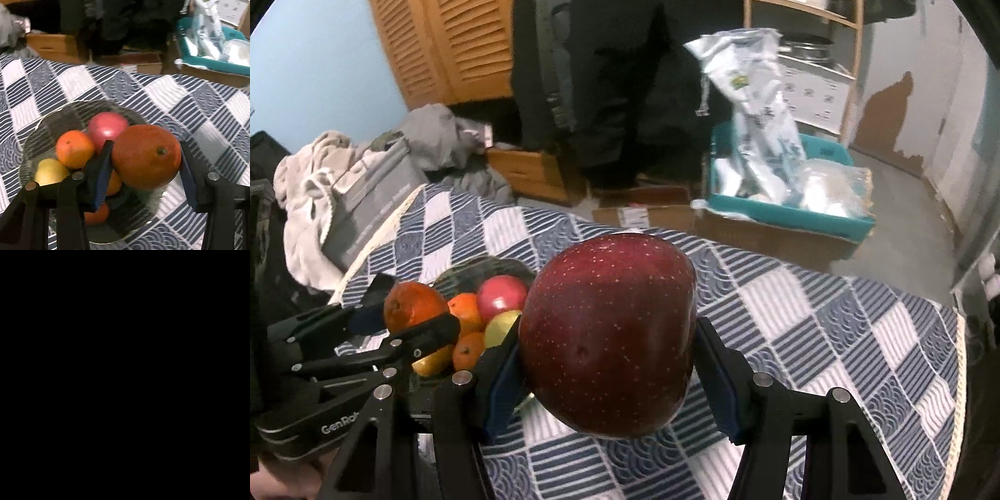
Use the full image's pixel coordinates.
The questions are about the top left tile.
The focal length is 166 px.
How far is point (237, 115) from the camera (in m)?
0.374
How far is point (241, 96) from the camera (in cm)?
38.8
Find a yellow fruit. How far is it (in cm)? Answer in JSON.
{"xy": [51, 172], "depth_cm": 20.4}
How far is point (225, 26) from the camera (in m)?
0.714
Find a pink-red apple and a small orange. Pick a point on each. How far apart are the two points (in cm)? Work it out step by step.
Pink-red apple: at (106, 126), depth ≈ 24.6 cm
Small orange: at (74, 149), depth ≈ 23.3 cm
Gap across the image ≈ 6.3 cm
Depth gap = 24.6 - 23.3 = 1.3 cm
Straight-line distance = sqrt(gap across the image^2 + depth gap^2) = sqrt(6.3^2 + 1.3^2) = 6.4 cm
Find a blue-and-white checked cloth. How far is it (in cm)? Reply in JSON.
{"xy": [173, 92], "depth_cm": 36.0}
